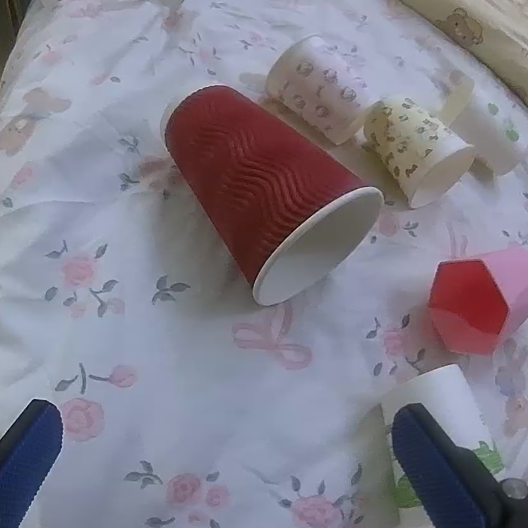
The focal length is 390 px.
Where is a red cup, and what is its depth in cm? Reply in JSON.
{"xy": [288, 211], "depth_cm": 16.8}
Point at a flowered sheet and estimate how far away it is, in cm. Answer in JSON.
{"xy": [215, 511], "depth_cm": 17.7}
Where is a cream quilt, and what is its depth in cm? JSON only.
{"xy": [488, 20], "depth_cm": 33.2}
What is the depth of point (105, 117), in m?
0.236
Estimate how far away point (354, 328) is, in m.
0.235
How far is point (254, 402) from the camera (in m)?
0.206
